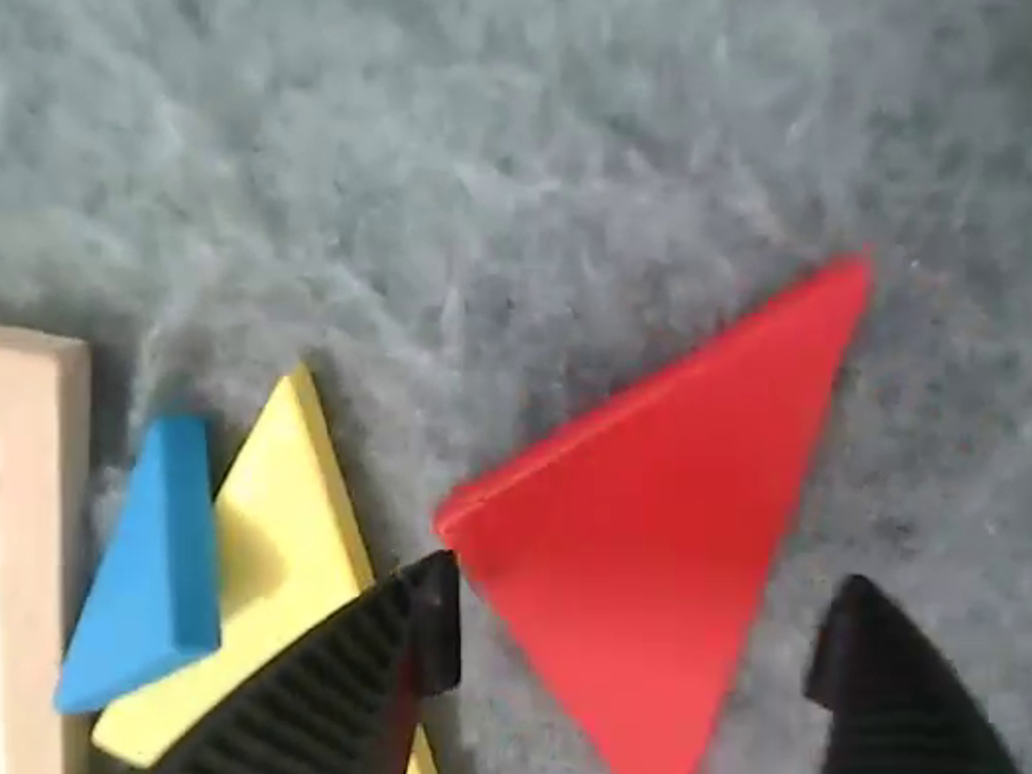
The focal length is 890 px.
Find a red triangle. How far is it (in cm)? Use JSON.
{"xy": [674, 538], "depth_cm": 12.9}
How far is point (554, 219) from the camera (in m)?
0.12
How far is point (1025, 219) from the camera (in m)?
0.12
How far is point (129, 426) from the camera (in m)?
0.13
